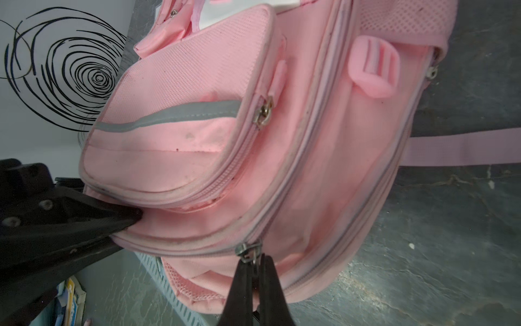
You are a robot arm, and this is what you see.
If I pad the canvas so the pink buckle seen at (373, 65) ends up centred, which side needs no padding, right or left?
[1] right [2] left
[2]
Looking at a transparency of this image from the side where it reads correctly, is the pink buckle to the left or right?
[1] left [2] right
[2]
